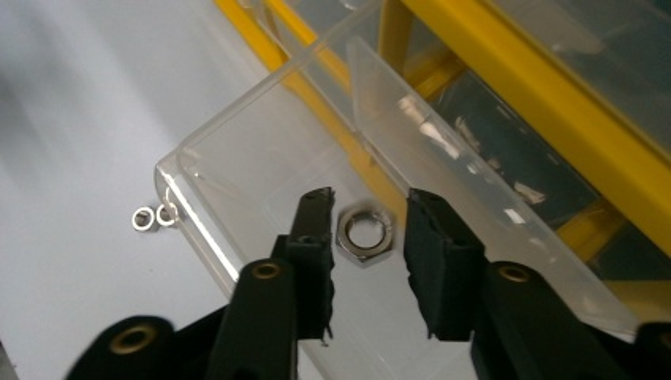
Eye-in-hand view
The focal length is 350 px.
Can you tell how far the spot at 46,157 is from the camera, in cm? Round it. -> approximately 33 cm
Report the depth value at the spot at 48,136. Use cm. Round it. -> approximately 34 cm
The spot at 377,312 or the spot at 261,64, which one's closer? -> the spot at 377,312
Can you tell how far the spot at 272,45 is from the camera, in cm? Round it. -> approximately 31 cm
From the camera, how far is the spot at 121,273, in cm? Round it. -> approximately 30 cm
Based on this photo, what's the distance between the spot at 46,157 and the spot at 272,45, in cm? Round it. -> approximately 25 cm
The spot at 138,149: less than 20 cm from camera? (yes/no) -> no
